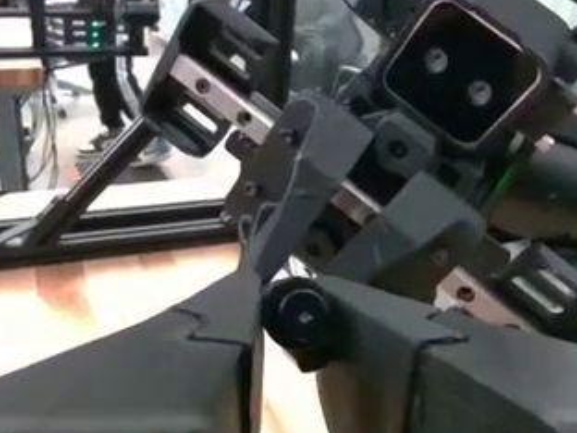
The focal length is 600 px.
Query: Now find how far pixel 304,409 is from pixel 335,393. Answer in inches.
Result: 13.1 in.
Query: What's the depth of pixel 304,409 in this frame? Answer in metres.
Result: 0.410 m.
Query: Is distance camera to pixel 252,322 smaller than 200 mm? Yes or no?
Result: Yes.
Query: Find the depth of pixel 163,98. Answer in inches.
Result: 9.4 in.
